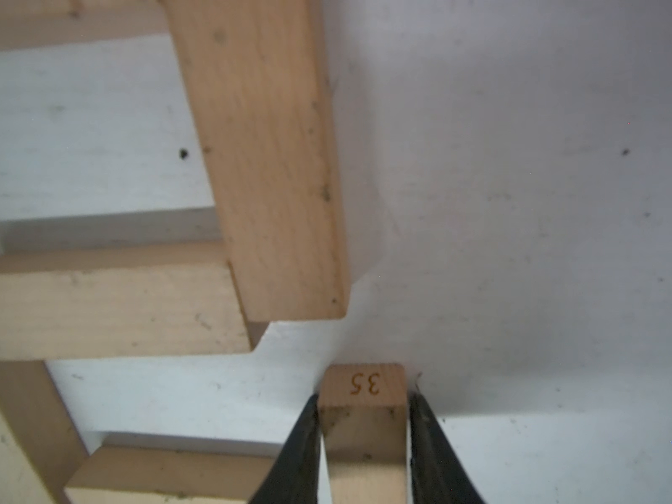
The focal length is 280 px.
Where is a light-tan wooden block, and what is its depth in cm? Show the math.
Position in the image: (364, 391)
Edges: (323, 434), (406, 434)
Size in the image = 406 - 323 = 83 px
Actual size: about 2.3 cm
Distance from the camera = focal length * actual size / size in the image = 280 * 2.3 / 83 = 7.8 cm
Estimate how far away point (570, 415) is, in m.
0.094
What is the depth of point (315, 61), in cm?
5.0
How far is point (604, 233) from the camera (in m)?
0.070
